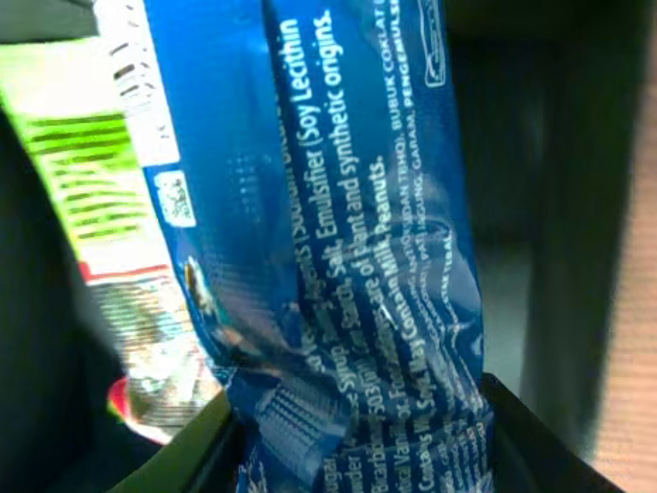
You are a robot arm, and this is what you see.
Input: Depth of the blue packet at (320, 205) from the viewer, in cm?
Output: It's about 6.1cm away.
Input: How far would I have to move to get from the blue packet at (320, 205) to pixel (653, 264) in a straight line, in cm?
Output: roughly 14.4cm
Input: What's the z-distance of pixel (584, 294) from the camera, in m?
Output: It's roughly 0.158m from the lens.
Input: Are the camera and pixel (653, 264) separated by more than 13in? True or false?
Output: False.
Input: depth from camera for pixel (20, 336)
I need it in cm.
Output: Roughly 18.1cm from the viewpoint.
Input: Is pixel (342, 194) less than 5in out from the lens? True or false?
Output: True.
